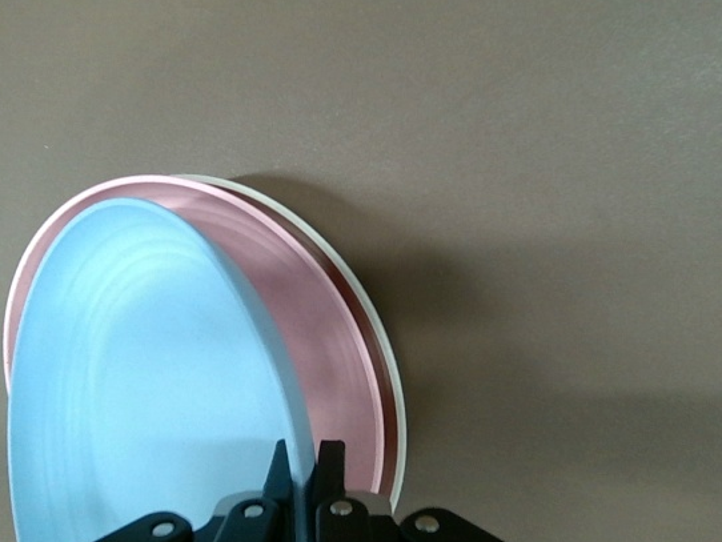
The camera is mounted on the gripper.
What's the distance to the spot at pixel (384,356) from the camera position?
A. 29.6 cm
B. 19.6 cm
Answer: B
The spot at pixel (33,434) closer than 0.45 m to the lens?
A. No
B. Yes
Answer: B
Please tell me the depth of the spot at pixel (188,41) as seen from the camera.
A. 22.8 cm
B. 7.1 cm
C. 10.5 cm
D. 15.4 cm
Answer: A
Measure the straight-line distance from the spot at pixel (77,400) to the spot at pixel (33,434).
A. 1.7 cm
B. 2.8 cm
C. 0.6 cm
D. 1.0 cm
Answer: B
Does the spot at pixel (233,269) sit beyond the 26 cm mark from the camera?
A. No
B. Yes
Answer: A
